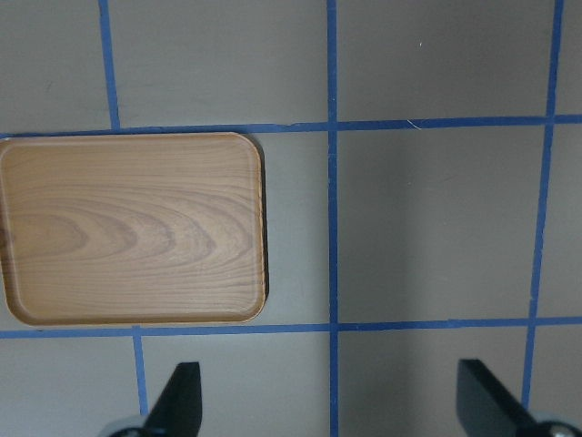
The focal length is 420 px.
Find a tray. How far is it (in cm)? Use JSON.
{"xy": [128, 228], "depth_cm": 49.2}
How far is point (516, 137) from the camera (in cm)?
47.2
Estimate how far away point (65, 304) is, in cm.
51.0
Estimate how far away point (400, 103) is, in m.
0.47
